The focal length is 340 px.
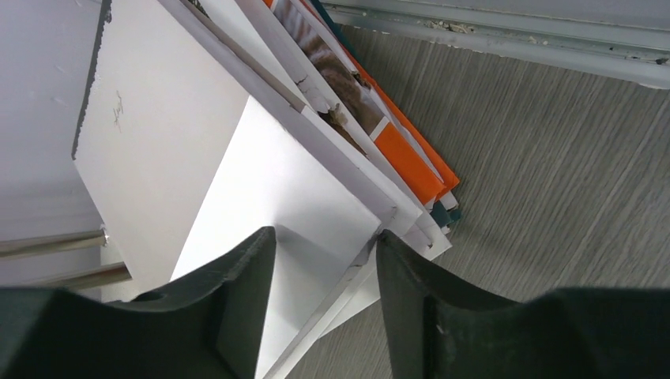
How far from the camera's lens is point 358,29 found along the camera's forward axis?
28.8 centimetres

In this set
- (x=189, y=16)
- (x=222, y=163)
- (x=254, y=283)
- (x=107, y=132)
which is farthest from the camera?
(x=107, y=132)

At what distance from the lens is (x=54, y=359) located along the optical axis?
35 millimetres

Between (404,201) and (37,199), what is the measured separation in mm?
564

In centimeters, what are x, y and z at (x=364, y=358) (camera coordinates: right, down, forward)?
(3.0, 14.8, 30.4)

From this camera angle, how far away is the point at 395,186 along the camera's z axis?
0.143m

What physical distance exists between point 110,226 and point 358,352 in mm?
234

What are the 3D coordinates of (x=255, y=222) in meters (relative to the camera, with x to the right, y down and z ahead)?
(-0.035, 0.013, 0.159)

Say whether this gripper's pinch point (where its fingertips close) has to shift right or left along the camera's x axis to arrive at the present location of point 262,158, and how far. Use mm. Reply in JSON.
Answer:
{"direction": "left", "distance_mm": 28}

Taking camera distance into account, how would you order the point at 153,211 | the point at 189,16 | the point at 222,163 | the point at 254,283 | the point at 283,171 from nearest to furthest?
the point at 254,283, the point at 283,171, the point at 222,163, the point at 189,16, the point at 153,211

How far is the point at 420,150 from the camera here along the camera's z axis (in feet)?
0.669

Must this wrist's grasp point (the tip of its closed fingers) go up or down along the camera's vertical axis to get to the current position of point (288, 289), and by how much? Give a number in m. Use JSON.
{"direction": "down", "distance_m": 0.024}

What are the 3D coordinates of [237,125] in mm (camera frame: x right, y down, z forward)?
(-45, -32, 163)

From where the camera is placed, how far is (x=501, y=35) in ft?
0.831

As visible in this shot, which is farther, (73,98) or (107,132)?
(73,98)

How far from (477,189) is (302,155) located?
147 mm

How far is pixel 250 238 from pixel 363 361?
229mm

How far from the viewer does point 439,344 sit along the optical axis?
6.2 centimetres

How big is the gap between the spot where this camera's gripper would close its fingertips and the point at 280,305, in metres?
0.038

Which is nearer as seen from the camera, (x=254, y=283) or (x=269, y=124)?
(x=254, y=283)

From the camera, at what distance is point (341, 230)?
0.135 m

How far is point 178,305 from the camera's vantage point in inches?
2.46

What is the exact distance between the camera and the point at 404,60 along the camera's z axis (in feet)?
0.864

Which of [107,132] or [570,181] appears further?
[107,132]

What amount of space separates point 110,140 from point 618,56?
34.9 cm

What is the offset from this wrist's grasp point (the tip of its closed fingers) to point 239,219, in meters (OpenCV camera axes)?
(-0.041, -0.005, 0.016)

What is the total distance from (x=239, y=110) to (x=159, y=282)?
13.2 centimetres
